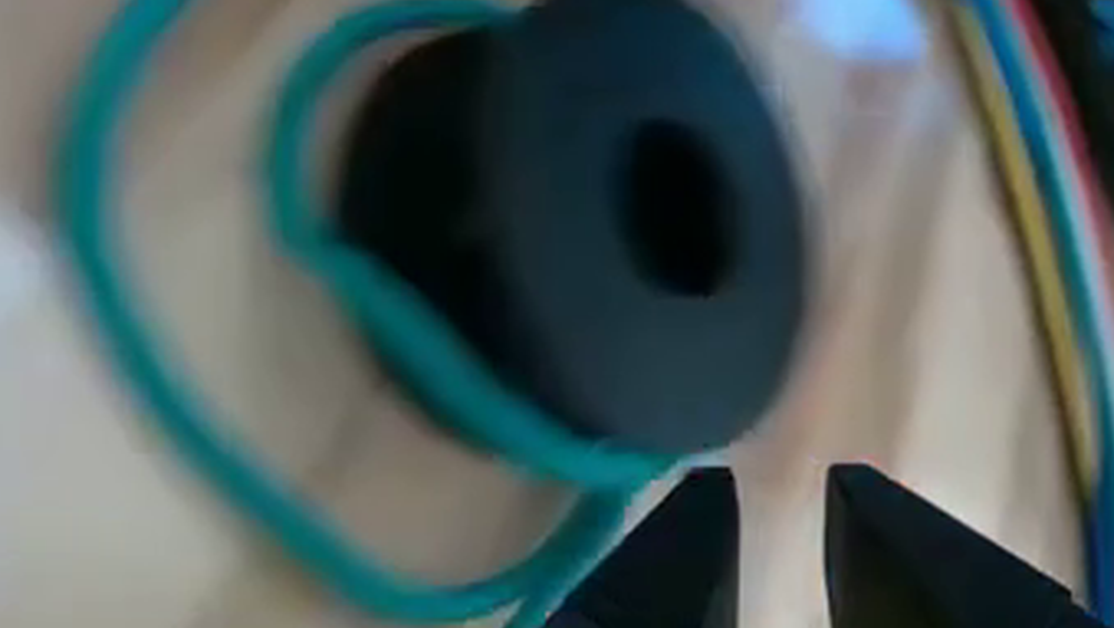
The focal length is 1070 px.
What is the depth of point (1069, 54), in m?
0.367
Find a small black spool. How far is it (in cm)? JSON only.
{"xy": [566, 192], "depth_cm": 13.0}
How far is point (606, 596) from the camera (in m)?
0.072
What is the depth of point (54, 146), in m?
0.118
